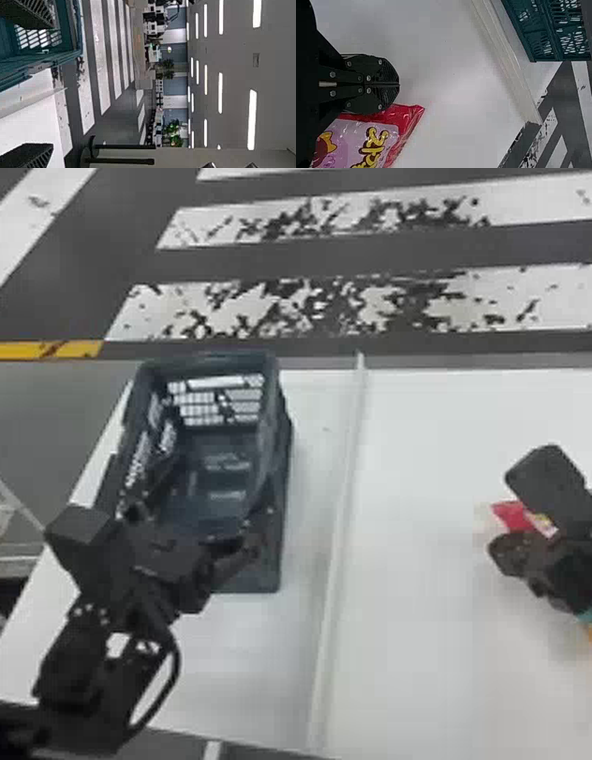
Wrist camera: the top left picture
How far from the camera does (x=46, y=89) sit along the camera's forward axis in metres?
0.555

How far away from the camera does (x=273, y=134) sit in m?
3.334

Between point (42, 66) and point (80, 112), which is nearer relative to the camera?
point (42, 66)

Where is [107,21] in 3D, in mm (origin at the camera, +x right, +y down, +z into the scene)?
(-755, -1140, 3699)

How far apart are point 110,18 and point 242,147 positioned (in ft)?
12.910

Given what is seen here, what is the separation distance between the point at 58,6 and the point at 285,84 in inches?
131.51

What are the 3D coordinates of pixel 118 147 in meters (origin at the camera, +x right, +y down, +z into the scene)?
(-0.411, 0.869, 2.771)

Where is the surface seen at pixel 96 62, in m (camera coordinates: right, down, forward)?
(-0.800, -0.330, 3.059)

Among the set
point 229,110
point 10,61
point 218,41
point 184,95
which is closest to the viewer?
point 10,61

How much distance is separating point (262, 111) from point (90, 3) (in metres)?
3.343

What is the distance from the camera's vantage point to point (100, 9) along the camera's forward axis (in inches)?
132.00

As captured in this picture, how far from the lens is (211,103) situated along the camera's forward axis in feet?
25.364

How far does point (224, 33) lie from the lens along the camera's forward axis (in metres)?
5.832

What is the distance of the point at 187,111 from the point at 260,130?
8.664 metres

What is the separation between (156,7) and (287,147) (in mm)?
7766

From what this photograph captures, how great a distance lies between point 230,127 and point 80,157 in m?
4.320

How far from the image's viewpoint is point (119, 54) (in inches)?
181.83

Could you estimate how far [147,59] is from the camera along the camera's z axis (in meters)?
9.153

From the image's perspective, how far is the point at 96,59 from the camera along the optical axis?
3.064m

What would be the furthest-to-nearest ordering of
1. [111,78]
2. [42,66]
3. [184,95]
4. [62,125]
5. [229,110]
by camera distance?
[184,95] > [229,110] > [111,78] > [62,125] > [42,66]

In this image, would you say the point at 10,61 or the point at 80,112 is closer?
the point at 10,61

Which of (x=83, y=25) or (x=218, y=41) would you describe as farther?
(x=218, y=41)

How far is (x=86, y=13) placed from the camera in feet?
8.979
